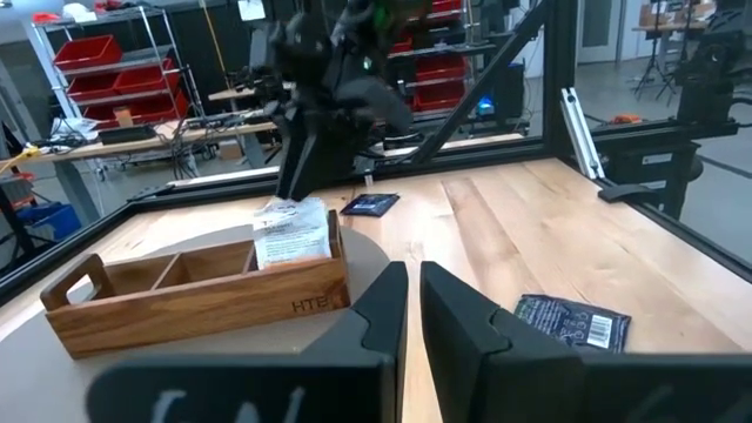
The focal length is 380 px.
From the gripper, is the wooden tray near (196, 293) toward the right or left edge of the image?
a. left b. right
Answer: a. left
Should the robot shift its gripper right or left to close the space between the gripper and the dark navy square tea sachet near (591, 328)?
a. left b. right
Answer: b. right
